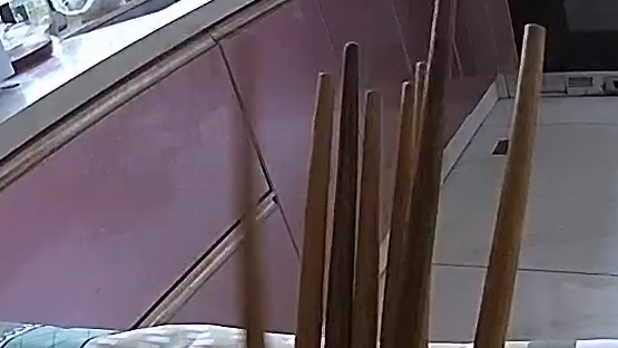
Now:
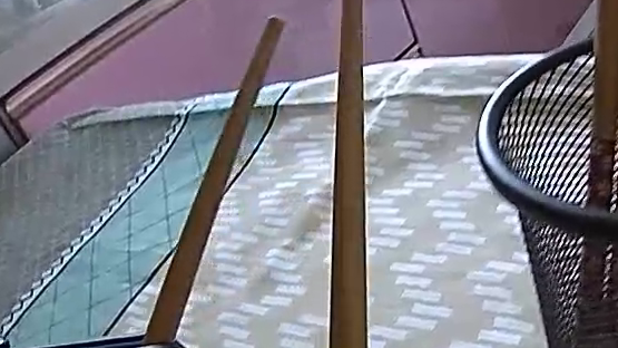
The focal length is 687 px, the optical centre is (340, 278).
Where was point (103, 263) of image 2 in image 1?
out of view
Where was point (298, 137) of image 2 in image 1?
out of view
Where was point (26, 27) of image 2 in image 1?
out of view
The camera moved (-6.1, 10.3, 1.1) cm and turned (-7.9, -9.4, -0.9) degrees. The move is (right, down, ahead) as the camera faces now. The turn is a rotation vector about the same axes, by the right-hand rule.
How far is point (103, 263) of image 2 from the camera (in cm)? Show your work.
Match in image 1: out of view, so can't triangulate
Depth ≈ 37.7 cm
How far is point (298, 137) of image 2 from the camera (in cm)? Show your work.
Match in image 1: out of view, so can't triangulate
Depth ≈ 39.1 cm
